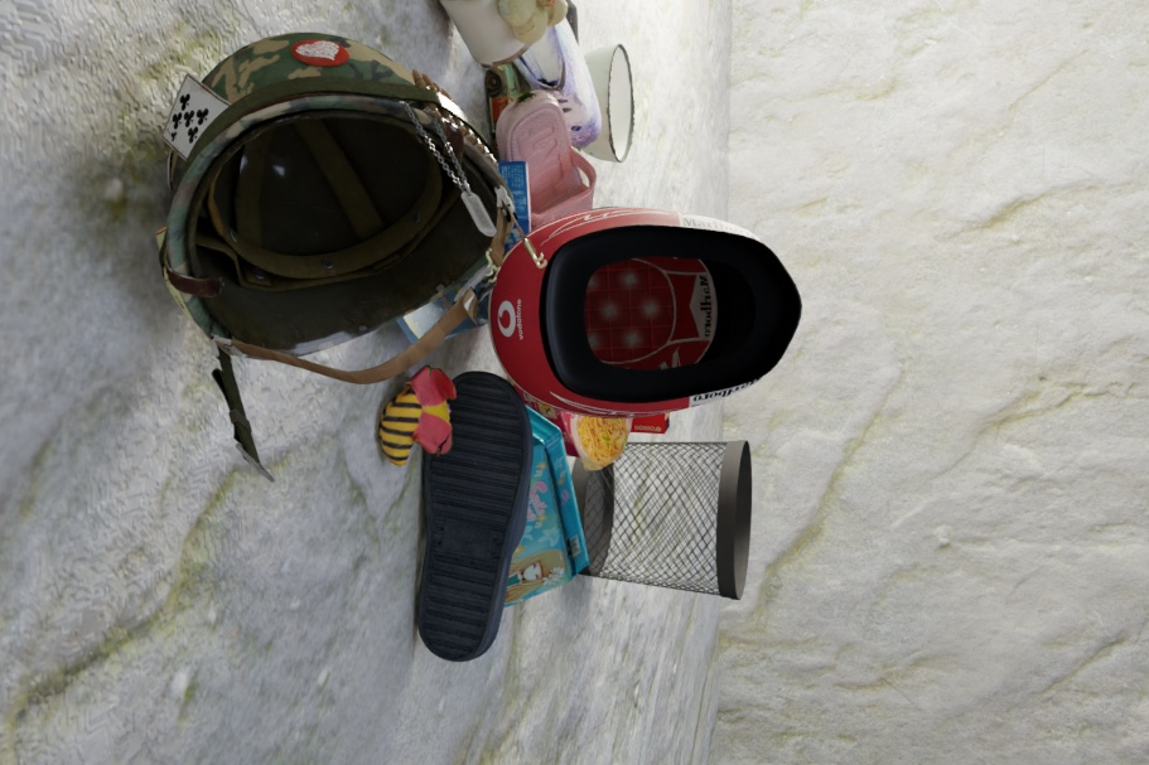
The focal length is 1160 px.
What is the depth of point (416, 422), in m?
0.973
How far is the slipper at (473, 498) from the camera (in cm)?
107.6
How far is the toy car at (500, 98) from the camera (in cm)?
121.5
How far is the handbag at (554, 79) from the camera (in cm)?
126.5
